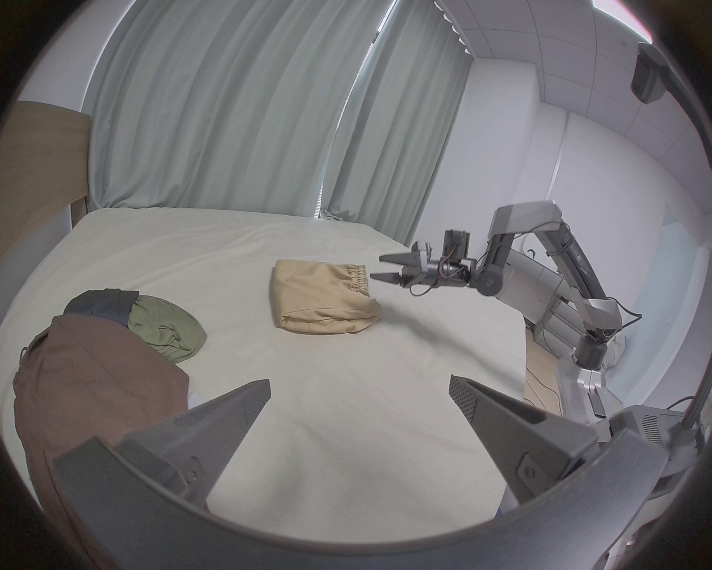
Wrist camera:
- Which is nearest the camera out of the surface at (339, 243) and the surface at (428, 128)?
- the surface at (339, 243)
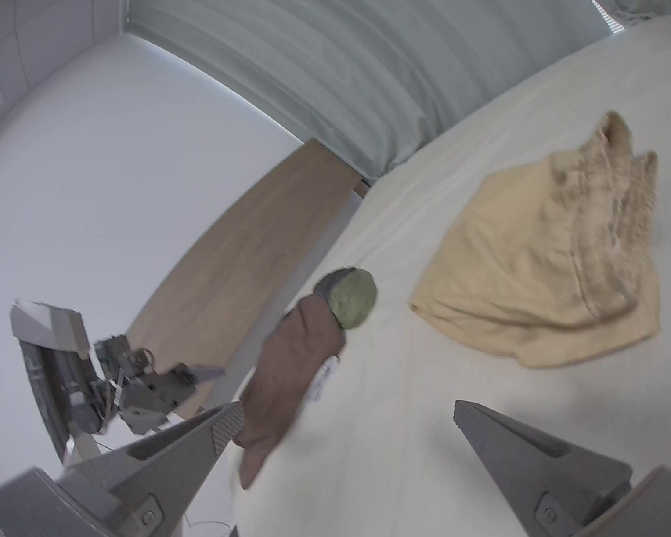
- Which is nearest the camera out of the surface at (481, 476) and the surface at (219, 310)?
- the surface at (481, 476)
